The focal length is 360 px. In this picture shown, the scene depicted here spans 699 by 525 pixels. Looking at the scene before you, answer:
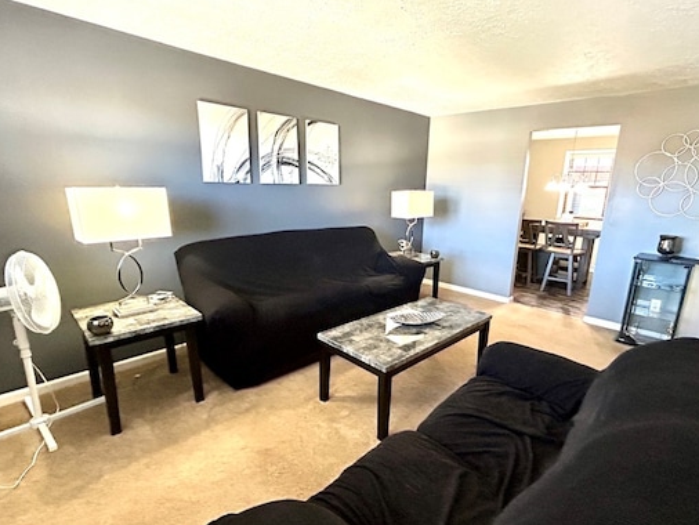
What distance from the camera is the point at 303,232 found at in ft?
11.5

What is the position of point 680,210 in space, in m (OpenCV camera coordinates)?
(2.96, -0.46, 2.99)

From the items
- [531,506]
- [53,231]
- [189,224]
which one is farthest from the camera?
[189,224]

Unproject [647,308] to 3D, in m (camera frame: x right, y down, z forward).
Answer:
(2.78, 0.44, 3.11)

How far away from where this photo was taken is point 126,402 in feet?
7.41

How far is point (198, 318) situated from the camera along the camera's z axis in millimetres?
2220

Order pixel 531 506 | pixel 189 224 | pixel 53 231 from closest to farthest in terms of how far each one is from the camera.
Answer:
1. pixel 531 506
2. pixel 53 231
3. pixel 189 224

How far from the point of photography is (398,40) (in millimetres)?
2379

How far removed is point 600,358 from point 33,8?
177 inches

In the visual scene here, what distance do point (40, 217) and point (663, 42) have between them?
3935 millimetres

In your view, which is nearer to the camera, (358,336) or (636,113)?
(358,336)

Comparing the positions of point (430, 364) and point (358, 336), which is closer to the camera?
point (358, 336)

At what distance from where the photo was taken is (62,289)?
243 cm

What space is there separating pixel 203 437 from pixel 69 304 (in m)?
1.33

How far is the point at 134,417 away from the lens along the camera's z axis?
2.12 meters

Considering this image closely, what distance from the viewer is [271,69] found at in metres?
3.17

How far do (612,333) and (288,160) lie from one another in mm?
3590

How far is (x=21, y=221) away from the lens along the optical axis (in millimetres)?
2251

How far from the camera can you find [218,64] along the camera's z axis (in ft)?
9.61

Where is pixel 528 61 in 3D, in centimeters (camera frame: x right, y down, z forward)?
(132, -146, 257)

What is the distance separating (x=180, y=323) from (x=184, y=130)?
1.53 metres

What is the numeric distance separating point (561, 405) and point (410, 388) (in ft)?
3.53

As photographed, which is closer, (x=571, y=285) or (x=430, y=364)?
(x=430, y=364)
